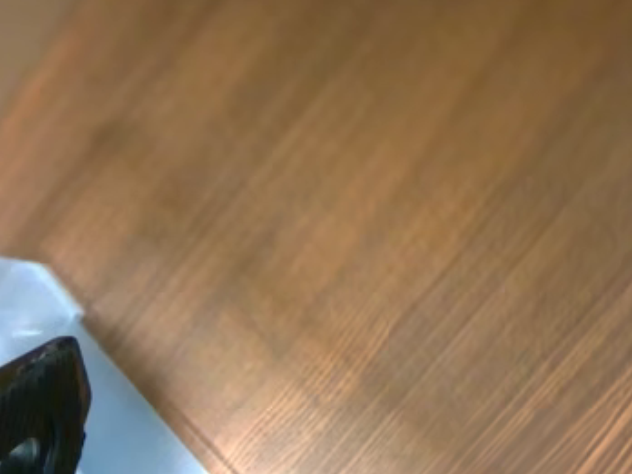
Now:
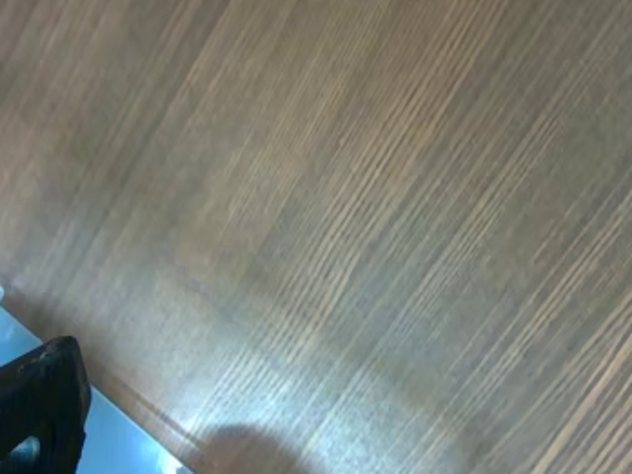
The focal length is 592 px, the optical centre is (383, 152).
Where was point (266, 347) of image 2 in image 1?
[309, 386]
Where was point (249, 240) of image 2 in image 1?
[307, 291]
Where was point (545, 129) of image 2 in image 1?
[567, 223]
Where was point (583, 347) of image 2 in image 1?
[587, 413]
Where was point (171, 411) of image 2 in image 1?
[215, 437]
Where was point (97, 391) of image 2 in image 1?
[150, 412]
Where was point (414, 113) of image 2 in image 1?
[460, 198]
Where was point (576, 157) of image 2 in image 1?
[591, 248]
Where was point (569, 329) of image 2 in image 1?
[576, 396]
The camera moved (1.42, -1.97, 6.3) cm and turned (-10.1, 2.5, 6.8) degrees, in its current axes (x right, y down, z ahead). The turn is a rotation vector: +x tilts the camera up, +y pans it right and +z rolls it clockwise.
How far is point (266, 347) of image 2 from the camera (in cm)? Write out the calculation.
Same point in image 1: (309, 386)
Lens distortion: small
Without the rotation = (309, 386) rotated by (10.1, -2.5, -6.8) degrees = (308, 281)
Parallax in y = 281 - 347 = -66 px
Pixels from centre = 281 - 152 = 129 px
Depth = (focal length · move down - pixels from centre · move ahead) / parallax = (592 · (-1.97) - 129 · 6.3) / (-66) = (-1166.24 - 812.7) / (-66) = -1978.94 / (-66) = 30.0 cm
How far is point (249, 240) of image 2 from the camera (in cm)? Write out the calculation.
Same point in image 1: (307, 291)
Lens distortion: small
Without the rotation = (307, 291) rotated by (10.1, -2.5, -6.8) degrees = (294, 194)
Parallax in y = 194 - 240 = -46 px
Pixels from centre = 194 - 152 = 42 px
Depth = (focal length · move down - pixels from centre · move ahead) / parallax = (592 · (-1.97) - 42 · 6.3) / (-46) = (-1166.24 - 264.6) / (-46) = -1430.84 / (-46) = 31.1 cm
